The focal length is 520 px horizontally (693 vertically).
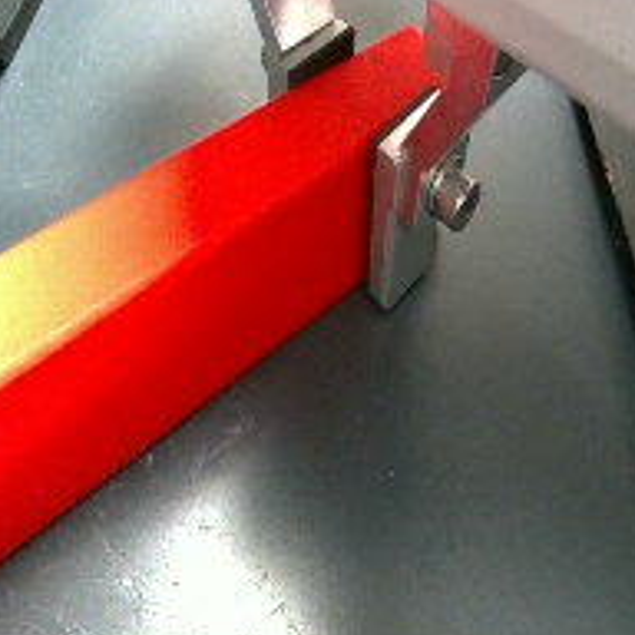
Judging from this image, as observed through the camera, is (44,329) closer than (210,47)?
Yes

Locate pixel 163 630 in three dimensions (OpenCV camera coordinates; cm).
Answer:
(-3.1, 4.8, 10.5)

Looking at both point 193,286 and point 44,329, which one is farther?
point 193,286

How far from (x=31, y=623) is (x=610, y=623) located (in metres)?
0.120

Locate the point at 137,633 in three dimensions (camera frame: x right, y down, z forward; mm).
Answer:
(-37, 48, 104)

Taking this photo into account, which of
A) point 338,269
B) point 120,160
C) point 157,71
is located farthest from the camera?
point 157,71

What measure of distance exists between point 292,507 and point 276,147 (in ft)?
0.219

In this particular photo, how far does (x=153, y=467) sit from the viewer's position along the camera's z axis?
0.395 feet

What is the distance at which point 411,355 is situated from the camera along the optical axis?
0.442ft

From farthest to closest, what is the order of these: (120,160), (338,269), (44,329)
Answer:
(120,160) → (338,269) → (44,329)

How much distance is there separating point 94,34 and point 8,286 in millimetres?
126

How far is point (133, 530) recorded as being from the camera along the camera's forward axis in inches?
4.47

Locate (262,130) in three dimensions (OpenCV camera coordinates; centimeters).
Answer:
(-1.4, -3.6, 13.5)

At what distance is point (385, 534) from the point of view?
0.372ft

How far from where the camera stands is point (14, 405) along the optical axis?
0.094m

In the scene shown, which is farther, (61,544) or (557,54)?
(61,544)

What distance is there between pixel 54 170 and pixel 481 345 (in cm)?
13.7

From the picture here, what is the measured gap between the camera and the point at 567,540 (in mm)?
112

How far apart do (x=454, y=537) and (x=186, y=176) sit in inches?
3.51

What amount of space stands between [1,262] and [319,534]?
8.0 centimetres

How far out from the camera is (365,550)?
0.112m

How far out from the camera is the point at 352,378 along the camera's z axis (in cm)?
13.1

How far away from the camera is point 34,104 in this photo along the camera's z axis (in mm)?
181
